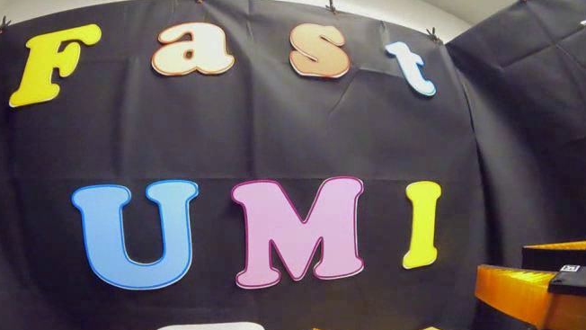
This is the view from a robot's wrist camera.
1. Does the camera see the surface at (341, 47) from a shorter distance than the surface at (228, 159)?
Nope
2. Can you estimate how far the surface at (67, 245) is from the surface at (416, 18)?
Approx. 167.6 centimeters
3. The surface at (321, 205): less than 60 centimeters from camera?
Nope
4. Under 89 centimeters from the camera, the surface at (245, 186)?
Yep
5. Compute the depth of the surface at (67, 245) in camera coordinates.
Approx. 52.9 centimeters
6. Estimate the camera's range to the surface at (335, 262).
Approx. 73.8 centimeters
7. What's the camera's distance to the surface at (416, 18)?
Approx. 112.6 centimeters
